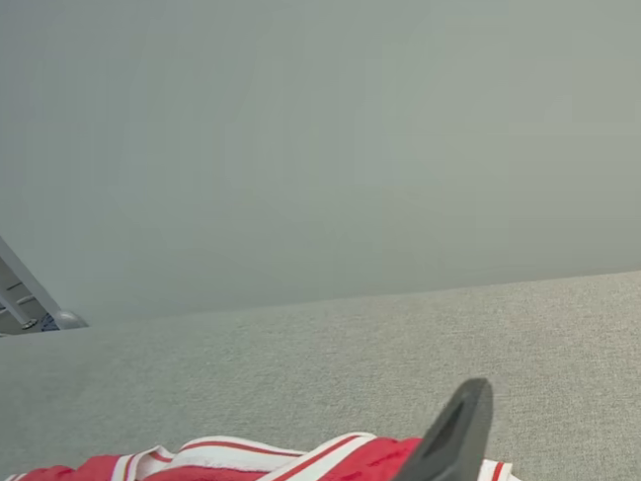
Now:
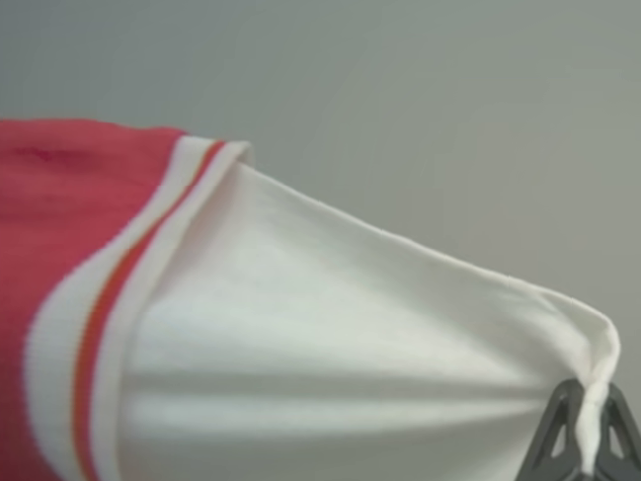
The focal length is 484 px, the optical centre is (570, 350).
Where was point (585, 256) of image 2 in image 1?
out of view
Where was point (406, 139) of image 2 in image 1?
out of view
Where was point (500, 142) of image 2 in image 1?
out of view
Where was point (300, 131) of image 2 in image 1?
out of view
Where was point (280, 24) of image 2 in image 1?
out of view
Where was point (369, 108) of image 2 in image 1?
out of view
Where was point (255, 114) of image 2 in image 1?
out of view
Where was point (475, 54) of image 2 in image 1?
out of view
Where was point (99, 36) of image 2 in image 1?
out of view
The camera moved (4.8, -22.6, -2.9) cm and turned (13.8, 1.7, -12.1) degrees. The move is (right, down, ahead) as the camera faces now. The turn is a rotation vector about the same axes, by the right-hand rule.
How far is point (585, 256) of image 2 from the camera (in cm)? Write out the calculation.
In image 1: out of view, so can't triangulate
Depth by eye ≈ 51.4 cm
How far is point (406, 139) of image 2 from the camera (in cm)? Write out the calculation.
In image 1: out of view, so can't triangulate
Depth by eye ≈ 47.8 cm
